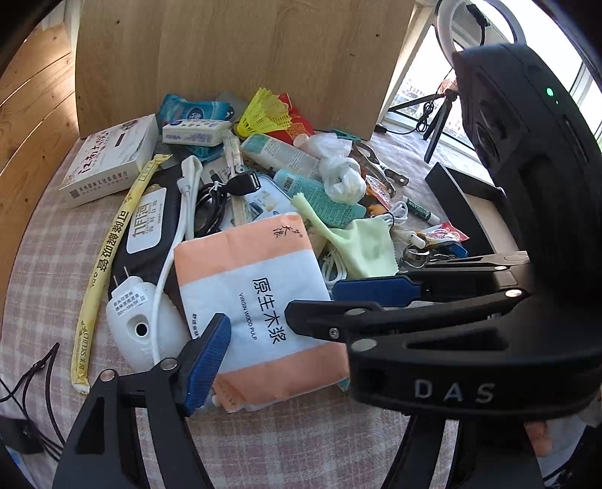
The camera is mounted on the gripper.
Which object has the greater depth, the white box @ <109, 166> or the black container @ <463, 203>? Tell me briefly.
The black container, by depth.

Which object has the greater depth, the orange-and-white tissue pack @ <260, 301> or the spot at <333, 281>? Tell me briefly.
The spot at <333, 281>, by depth.

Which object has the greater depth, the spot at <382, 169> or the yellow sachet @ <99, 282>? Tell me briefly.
The spot at <382, 169>, by depth.

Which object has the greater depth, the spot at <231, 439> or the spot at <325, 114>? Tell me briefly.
The spot at <325, 114>, by depth.

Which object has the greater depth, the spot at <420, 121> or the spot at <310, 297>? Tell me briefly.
The spot at <420, 121>, by depth.

